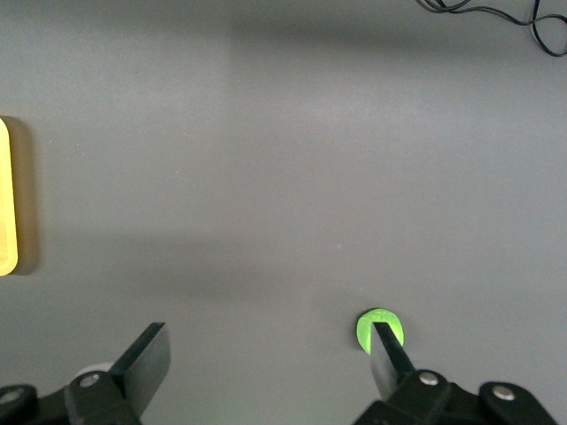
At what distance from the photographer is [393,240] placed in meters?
0.572

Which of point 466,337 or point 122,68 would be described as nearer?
point 122,68

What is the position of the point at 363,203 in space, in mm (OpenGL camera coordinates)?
(127, 17, -561)

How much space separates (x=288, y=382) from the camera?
0.623 metres

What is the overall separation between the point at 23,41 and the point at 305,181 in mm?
480

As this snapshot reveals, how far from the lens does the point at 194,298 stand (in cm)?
59.3

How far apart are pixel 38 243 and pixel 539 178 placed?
84.0 cm

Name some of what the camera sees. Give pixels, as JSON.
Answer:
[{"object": "apple", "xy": [365, 329]}]

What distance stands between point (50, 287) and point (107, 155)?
0.846 ft

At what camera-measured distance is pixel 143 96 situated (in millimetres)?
531

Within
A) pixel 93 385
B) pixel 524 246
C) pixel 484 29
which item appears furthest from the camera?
pixel 524 246

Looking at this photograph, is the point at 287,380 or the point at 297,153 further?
the point at 287,380

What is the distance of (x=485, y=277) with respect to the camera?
1.915 feet

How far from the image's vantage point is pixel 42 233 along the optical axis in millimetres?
573

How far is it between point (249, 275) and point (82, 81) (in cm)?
40.6

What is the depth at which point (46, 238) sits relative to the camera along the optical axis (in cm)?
57.5

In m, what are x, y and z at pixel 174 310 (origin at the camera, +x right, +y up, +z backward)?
(-0.194, -0.169, -0.598)

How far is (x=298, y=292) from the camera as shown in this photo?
590mm
